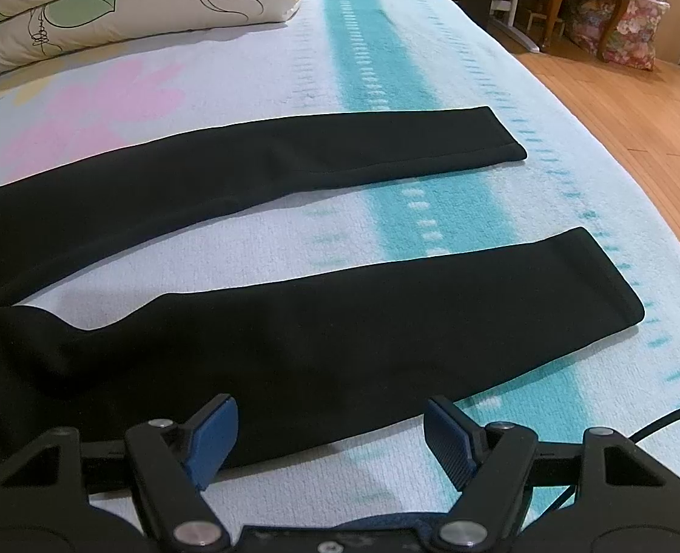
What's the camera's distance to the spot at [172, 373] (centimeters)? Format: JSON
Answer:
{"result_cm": 25.3}
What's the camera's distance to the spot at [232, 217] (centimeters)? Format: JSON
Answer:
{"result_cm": 35.2}
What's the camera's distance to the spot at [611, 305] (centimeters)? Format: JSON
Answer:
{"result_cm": 29.4}
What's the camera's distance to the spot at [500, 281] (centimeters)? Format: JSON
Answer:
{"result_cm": 30.2}
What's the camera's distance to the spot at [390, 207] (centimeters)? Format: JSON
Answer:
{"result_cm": 36.4}
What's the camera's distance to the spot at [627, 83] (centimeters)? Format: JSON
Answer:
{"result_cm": 151.8}
